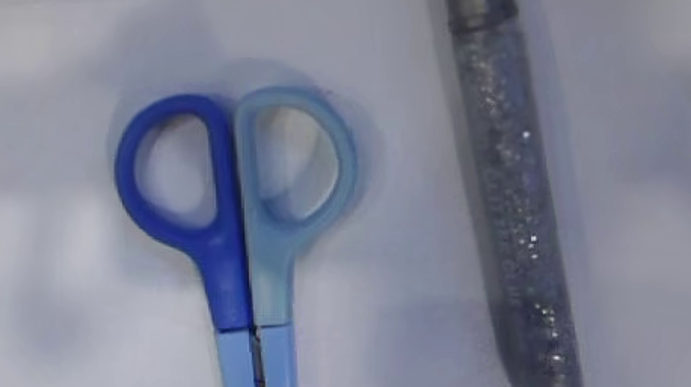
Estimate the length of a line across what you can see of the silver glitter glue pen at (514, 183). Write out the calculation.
Physical span ≈ 1.7 cm
Edge pixels: (470, 191), (549, 178)
Apparent span = √((549 - 470)² + (191 - 178)²) = 80 px
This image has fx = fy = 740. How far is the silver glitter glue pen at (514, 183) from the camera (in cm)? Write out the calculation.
Depth = focal length · physical span / apparent span = 740 · 1.7 / 80 = 15.7 cm
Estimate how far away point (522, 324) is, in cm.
17.2
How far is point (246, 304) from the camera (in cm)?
17.3
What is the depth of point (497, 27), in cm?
15.1
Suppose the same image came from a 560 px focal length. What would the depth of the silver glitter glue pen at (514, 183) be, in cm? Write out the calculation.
Depth = focal length · physical span / apparent span = 560 · 1.7 / 80 = 11.9 cm
